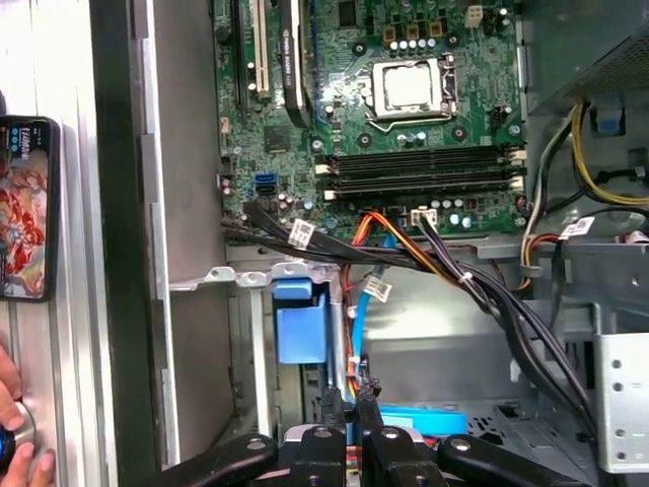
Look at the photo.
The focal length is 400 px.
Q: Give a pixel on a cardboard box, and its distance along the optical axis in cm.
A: I can't see the cardboard box here.
